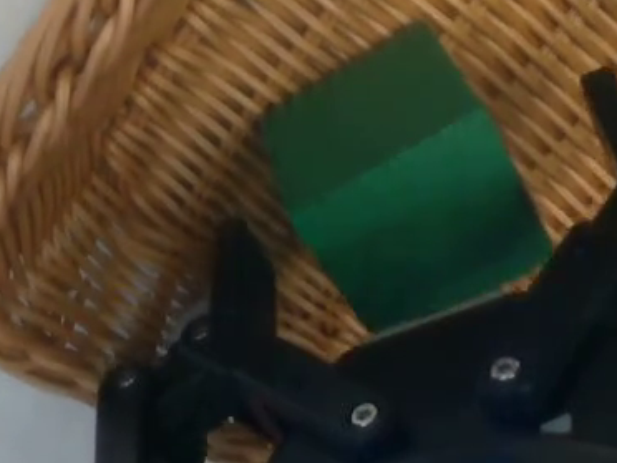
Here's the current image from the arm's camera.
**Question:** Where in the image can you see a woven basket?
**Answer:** <42, 151>

